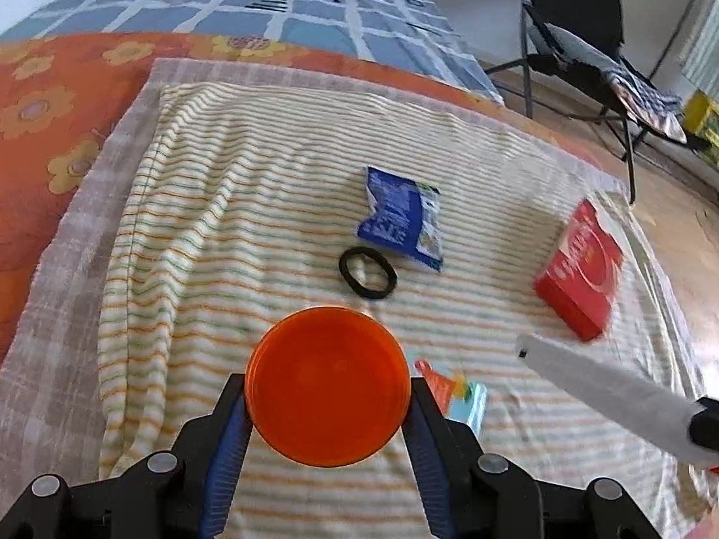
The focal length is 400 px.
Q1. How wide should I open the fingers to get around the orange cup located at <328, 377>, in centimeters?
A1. 4.6 centimeters.

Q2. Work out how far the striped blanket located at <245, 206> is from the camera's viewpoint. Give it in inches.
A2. 10.9 inches.

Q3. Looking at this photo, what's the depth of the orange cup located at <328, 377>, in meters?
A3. 0.111 meters.

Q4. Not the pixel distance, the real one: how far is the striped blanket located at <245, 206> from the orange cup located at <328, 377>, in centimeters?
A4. 19.3 centimeters.

